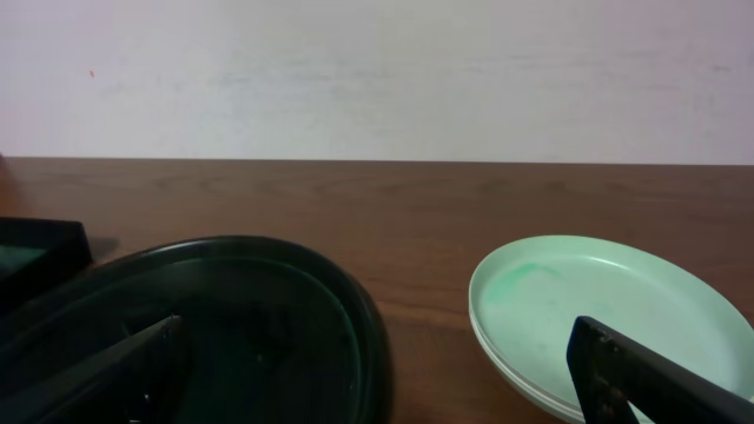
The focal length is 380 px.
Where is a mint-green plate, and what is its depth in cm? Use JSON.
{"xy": [550, 278], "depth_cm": 33.7}
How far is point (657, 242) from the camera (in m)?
0.389
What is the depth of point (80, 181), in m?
0.680
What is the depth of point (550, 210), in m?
0.461
